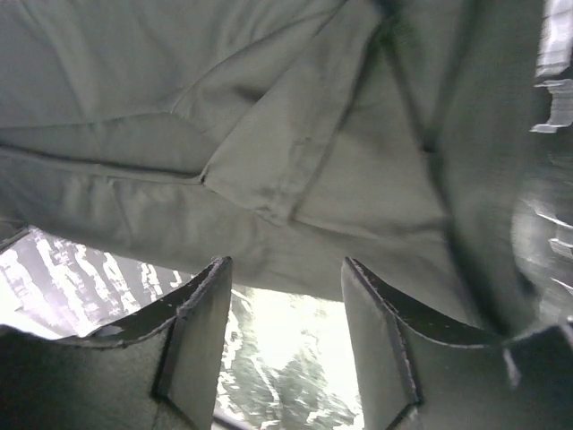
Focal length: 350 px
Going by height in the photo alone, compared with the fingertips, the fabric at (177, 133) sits higher.
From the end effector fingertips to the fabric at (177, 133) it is 6in.
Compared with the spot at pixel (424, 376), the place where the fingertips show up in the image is higher.
